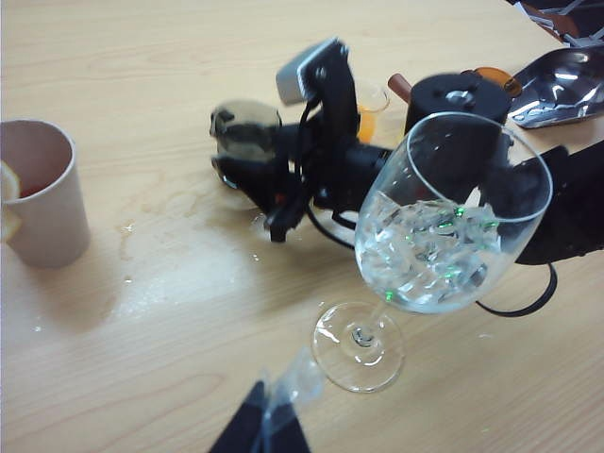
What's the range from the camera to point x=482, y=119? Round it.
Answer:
20 cm.
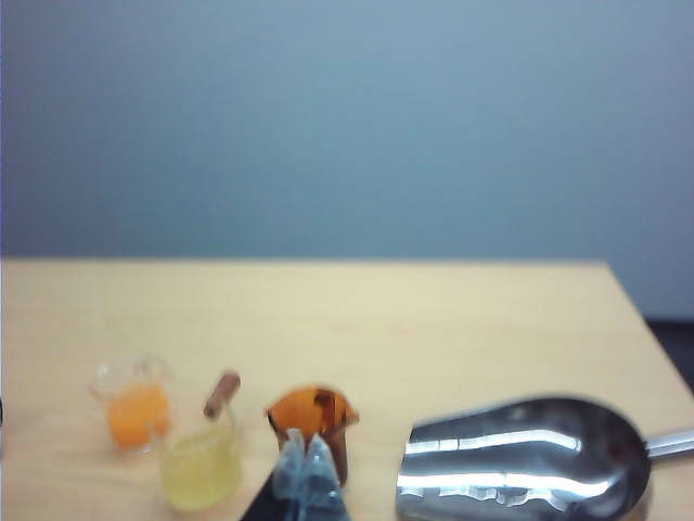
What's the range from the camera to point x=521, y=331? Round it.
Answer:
56 cm.
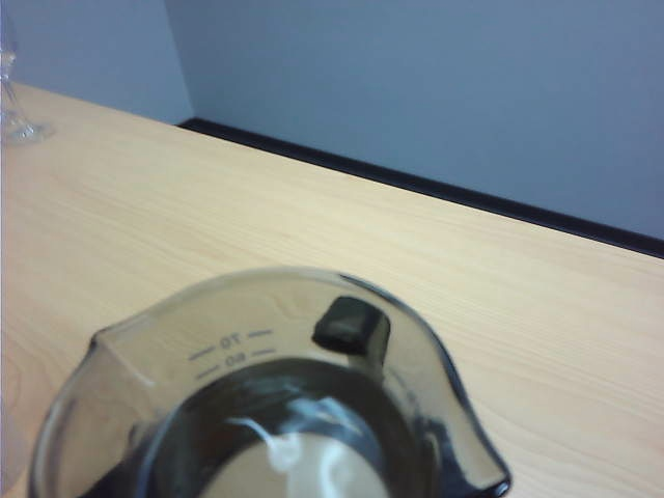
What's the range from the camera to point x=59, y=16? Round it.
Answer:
171 cm.
